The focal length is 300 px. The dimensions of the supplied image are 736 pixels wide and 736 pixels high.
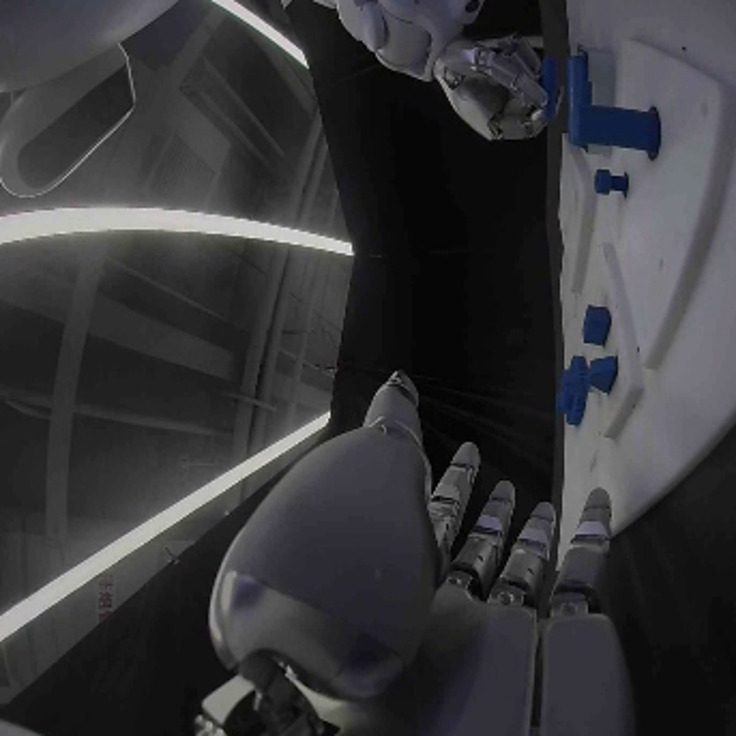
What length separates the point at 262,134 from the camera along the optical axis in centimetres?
248.7

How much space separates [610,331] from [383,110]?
1.477m

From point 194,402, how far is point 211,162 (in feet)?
5.626

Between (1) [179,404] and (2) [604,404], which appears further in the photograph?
(1) [179,404]

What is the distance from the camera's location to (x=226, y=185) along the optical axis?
236.2 centimetres

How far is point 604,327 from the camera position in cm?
16.1

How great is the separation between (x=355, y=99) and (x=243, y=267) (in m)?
1.621

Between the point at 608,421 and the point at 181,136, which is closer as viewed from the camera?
the point at 608,421

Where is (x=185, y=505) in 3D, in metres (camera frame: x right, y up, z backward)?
(-1.106, -0.632, -1.476)

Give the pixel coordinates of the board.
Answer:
[722,275]

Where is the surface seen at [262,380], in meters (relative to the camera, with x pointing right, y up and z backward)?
(-1.043, -0.090, -2.794)

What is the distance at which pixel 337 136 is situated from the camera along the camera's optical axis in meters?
1.467

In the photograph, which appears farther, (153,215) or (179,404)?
(179,404)

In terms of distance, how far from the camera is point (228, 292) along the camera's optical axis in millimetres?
2416

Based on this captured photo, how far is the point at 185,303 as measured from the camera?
210.0 centimetres

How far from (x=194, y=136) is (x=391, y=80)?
1.921 metres

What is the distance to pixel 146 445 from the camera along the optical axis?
75.93 inches

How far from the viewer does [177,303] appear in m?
2.037
